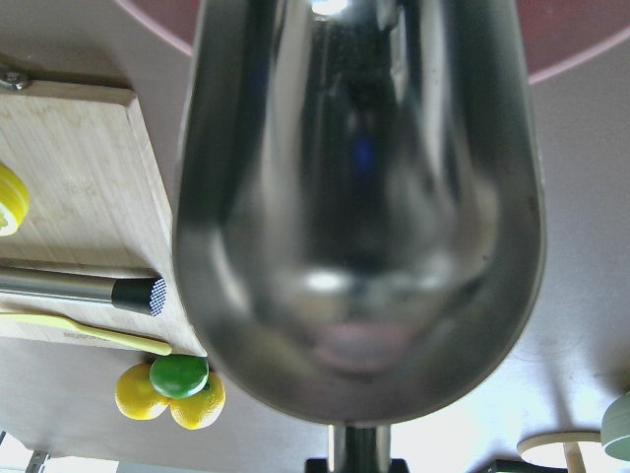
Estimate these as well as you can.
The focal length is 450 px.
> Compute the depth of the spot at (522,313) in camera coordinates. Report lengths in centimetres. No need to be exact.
14
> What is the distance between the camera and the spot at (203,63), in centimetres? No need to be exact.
12
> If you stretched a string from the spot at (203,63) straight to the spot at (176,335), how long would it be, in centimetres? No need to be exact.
40
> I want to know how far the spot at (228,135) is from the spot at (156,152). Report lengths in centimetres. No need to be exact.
21
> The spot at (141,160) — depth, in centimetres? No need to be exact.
28
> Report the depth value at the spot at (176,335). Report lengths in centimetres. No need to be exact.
47
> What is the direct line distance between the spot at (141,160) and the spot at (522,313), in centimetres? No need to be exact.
24
